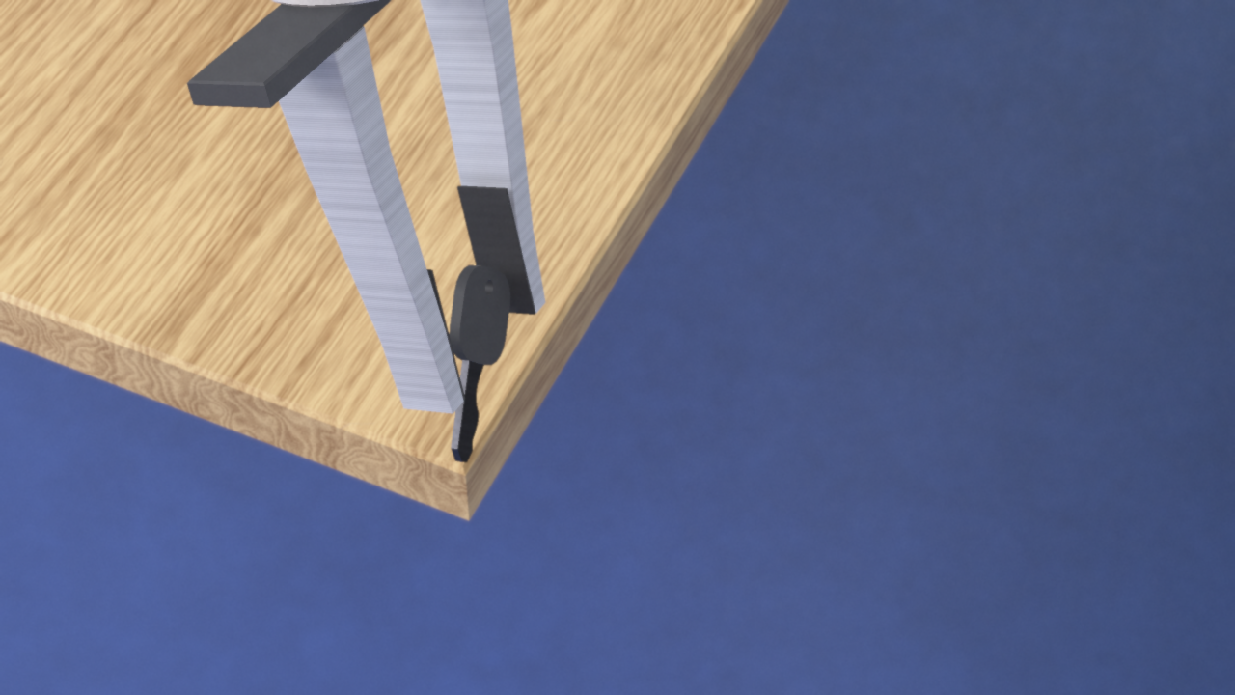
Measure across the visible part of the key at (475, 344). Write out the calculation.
True size ≈ 4.9 cm
Opposite edges: (461, 462), (486, 266)
Size in the image = √((486 - 461)² + (462 - 266)²) = 198 px
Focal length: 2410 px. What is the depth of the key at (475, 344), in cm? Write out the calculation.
Distance = focal length × true size / size in the image = 2410 × 4.9 / 198 = 59.6 cm
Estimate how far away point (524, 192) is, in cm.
61.0
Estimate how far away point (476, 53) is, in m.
0.591
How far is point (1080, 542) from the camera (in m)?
1.585
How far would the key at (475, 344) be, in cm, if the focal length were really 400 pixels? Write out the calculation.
Distance = focal length × true size / size in the image = 400 × 4.9 / 198 = 9.9 cm
